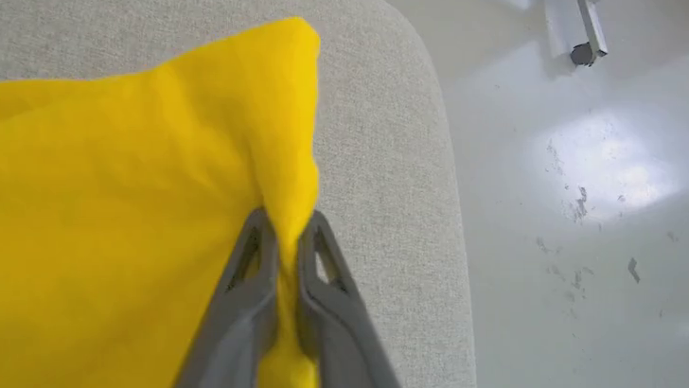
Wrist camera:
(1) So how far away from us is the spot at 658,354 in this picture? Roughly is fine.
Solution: around 47 in
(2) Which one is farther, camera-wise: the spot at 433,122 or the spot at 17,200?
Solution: the spot at 433,122
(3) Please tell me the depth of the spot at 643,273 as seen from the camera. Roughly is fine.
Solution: around 48 in
